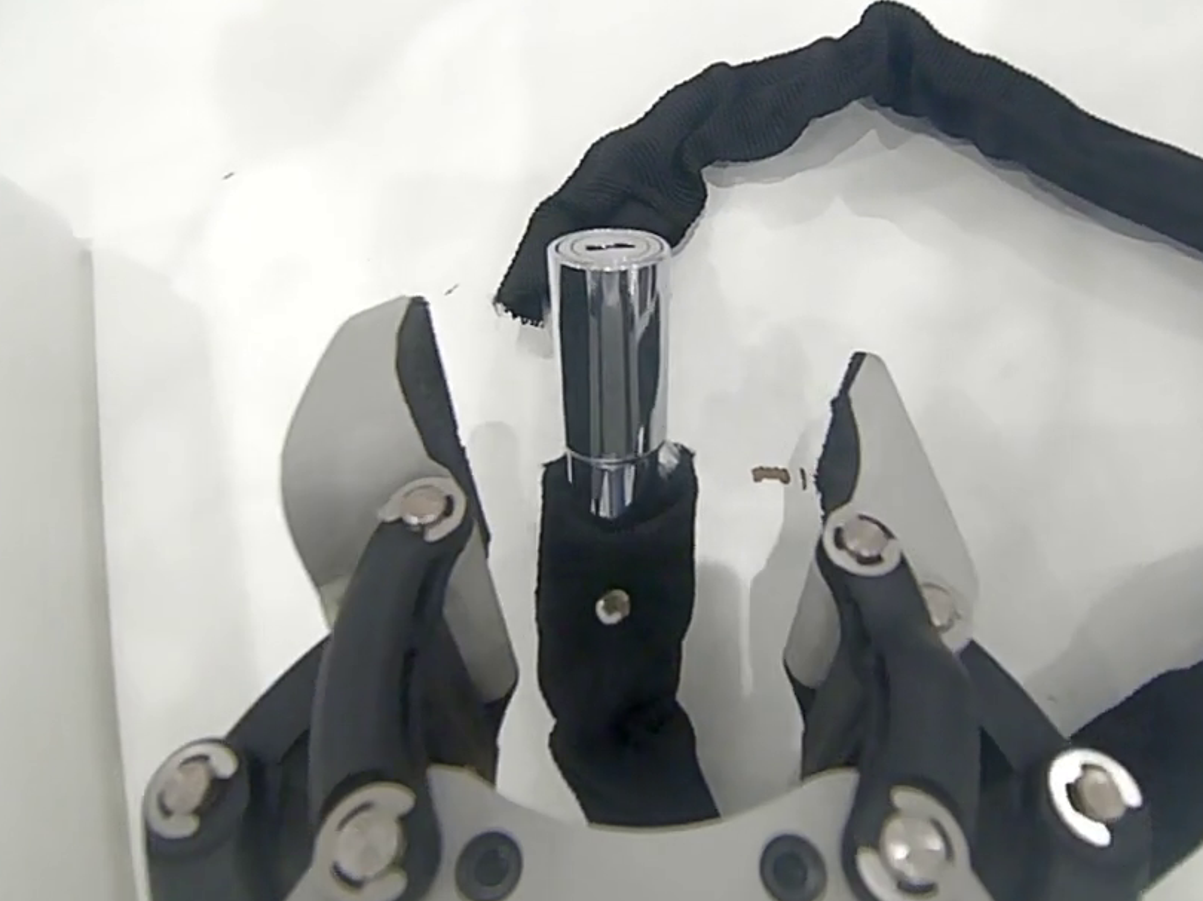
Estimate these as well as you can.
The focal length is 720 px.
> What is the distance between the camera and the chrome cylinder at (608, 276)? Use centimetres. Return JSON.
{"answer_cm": 10}
